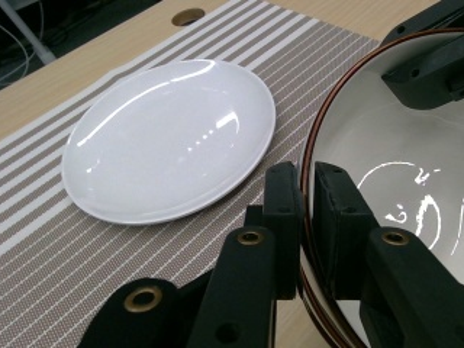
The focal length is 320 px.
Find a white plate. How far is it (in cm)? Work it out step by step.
Position in the image: (168, 141)
Edges: (63, 177), (274, 107)
Size in pixels = √((274 - 63)² + (177 - 107)²) = 222 px
Real size ≈ 19.6 cm
Depth = focal length × real size / size in pixels = 320 × 19.6 / 222 = 28.3 cm
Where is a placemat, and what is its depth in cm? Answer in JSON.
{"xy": [54, 257], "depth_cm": 24.7}
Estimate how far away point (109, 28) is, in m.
1.839
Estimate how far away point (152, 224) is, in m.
0.231
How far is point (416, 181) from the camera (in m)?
0.139
